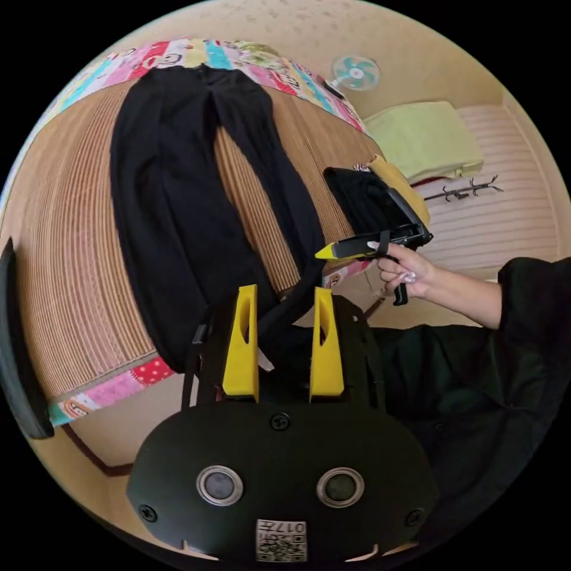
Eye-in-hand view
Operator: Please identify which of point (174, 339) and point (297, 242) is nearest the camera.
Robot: point (174, 339)
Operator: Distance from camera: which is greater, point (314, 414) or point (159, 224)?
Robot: point (159, 224)
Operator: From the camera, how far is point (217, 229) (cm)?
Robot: 22.0cm
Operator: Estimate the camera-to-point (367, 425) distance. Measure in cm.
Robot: 4.2cm
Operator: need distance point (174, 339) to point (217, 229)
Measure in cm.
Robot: 16.6cm
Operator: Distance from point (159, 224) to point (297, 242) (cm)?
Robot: 23.0cm
